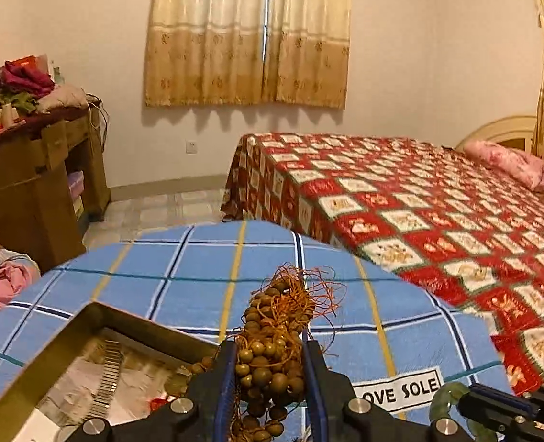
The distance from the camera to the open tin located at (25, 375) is 14.7 cm.
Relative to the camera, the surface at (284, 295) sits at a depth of 14.9 cm.
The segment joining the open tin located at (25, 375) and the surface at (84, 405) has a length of 5.8 cm.
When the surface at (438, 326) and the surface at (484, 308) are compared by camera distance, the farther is the surface at (484, 308).
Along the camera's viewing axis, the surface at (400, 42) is 204.4 cm out.
